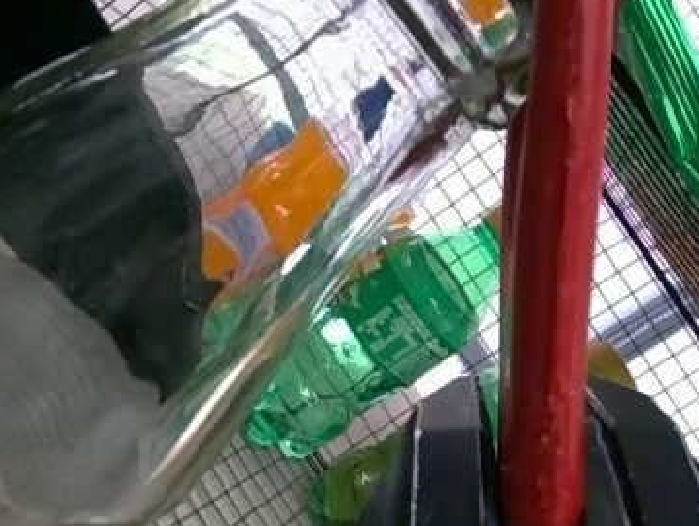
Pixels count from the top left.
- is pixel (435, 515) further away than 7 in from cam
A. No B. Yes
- A
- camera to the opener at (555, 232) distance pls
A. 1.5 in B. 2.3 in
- B
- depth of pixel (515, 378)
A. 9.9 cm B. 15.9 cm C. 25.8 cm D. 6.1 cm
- D
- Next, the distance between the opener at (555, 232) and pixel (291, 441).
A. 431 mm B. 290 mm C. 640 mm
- B
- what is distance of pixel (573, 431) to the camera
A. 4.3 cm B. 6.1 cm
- B
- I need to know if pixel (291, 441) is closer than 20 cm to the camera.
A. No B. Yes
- A
